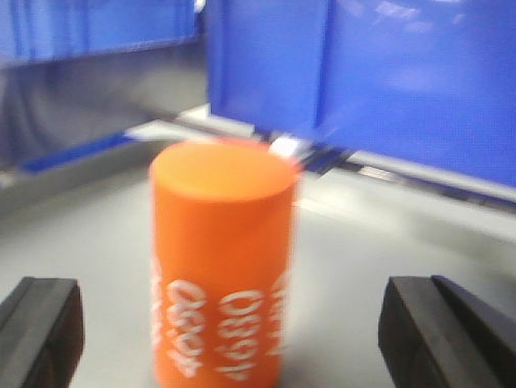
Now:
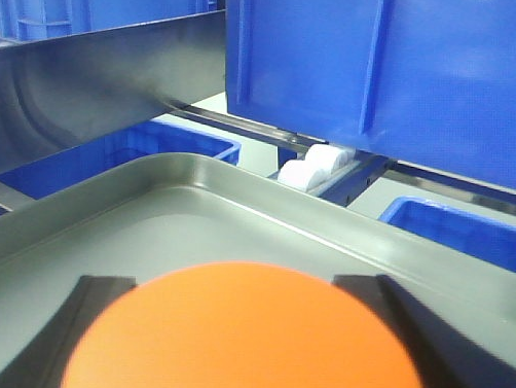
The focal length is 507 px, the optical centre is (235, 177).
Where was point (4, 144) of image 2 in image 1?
[22, 140]
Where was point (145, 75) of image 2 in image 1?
[138, 89]
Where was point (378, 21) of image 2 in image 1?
[323, 40]
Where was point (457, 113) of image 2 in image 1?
[384, 111]
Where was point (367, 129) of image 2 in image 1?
[318, 124]
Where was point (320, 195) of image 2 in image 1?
hidden
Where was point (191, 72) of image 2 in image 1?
[177, 88]
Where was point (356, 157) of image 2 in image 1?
[312, 147]
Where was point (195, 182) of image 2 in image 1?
hidden
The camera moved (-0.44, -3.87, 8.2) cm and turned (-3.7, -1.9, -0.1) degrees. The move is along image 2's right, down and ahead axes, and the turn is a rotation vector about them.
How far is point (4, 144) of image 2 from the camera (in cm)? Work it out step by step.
Match in image 1: (22, 140)
Lens distortion: small
Without the rotation = (22, 140) rotated by (3.7, 1.9, 0.1) degrees = (40, 107)
Shift in y = 107 − 144 = -37 px
Pixels from centre = 107 − 177 = -70 px
Depth = (focal length × move down − pixels from centre × move ahead) ÷ shift = (507 × (-3.87) − (-70) × 8.2) ÷ (-37) = (-1962.09 − (-574)) ÷ (-37) = -1388.09 ÷ (-37) = 37.5 cm
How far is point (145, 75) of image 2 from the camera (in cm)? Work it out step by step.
Match in image 1: (138, 89)
Lens distortion: small
Without the rotation = (138, 89) rotated by (3.7, 1.9, 0.1) degrees = (154, 55)
Shift in y = 55 − 75 = -20 px
Pixels from centre = 55 − 177 = -122 px
Depth = (focal length × move down − pixels from centre × move ahead) ÷ shift = (507 × (-3.87) − (-122) × 8.2) ÷ (-20) = (-1962.09 − (-1000.4)) ÷ (-20) = -961.69 ÷ (-20) = 48.1 cm
